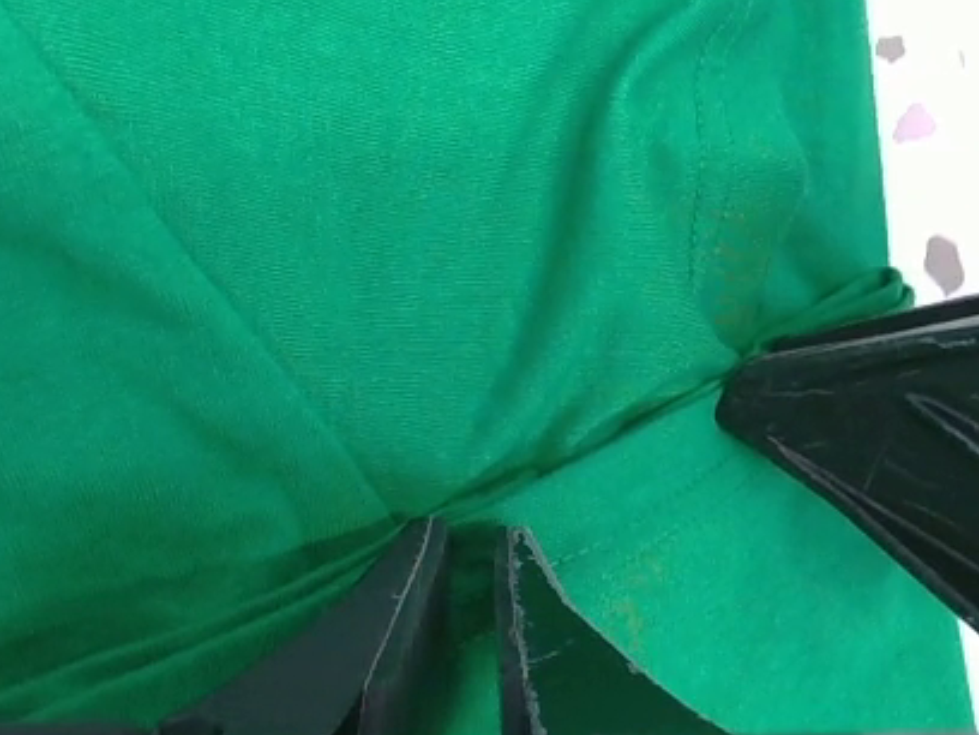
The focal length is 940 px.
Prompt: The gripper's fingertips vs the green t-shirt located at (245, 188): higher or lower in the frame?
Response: lower

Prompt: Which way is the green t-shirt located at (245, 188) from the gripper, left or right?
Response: left

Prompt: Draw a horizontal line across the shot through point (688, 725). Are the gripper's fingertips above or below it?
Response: above

